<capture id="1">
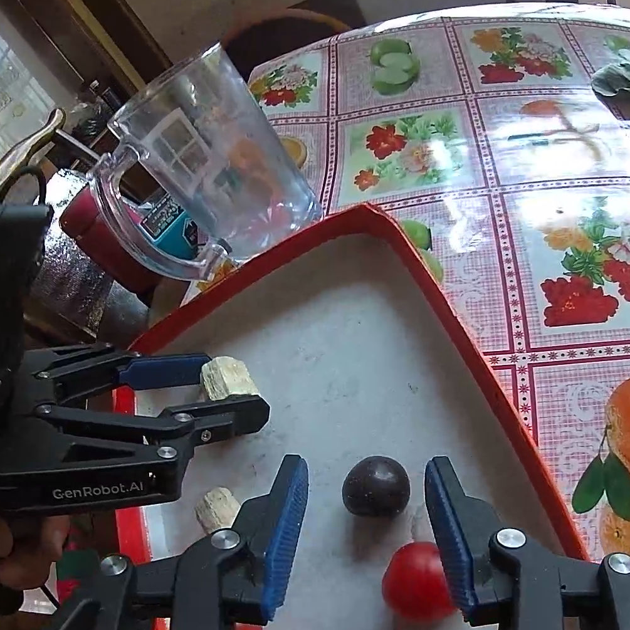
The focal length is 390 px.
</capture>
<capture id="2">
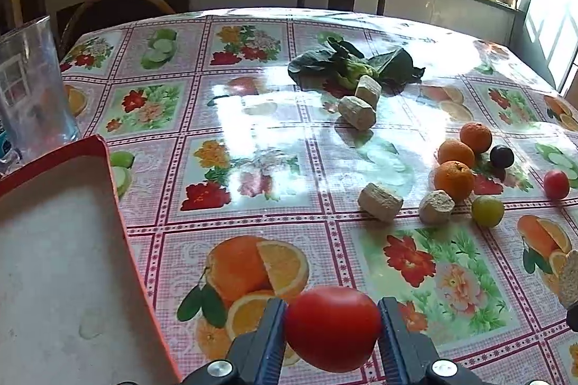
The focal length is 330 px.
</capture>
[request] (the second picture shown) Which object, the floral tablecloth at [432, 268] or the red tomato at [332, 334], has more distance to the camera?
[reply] Of the floral tablecloth at [432, 268] and the red tomato at [332, 334], the one farther from the camera is the floral tablecloth.
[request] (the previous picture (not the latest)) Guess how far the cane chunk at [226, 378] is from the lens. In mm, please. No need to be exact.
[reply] The depth at the cane chunk at [226, 378] is 195 millimetres.
